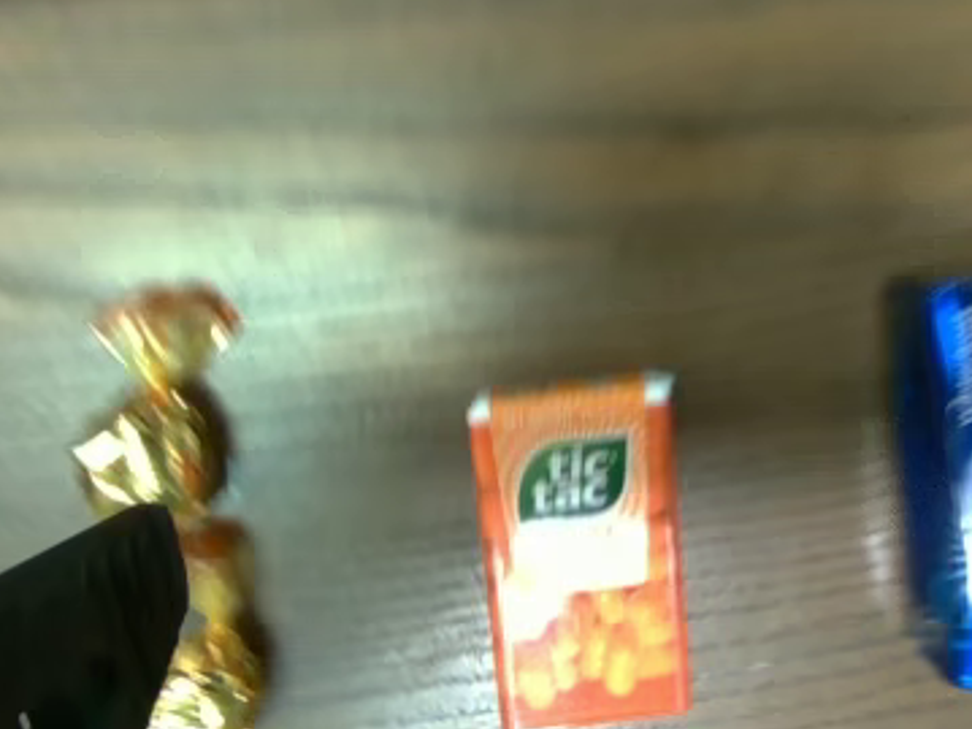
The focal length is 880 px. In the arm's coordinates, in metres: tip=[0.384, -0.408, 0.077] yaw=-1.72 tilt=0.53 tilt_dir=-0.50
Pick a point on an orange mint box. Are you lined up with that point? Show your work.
Orange mint box: at (567, 443)
Where the gripper would land: (536, 451)
Offset right in the picture ≈ 0.006 m
Offset up in the picture ≈ 0.002 m
Picture right, in the arm's axes = (cos(yaw), sin(yaw)) = (cos(-1.72), sin(-1.72)) = (-0.149, -0.989)
Picture up, in the arm's axes = (-sin(yaw), cos(yaw)) = (0.989, -0.149)
Move = offset right · picture right + offset up · picture up = 0.006 · (-0.149, -0.989) + 0.002 · (0.989, -0.149) = (0.001, -0.006) m
Goal = tip + move = (0.384, -0.408) + (0.001, -0.006) = (0.385, -0.414) m
Length of the move = √(0.001² + (-0.006)²) = 0.006 m
Lined up (within 0.02 m)? 0.006 < 0.02, so yes
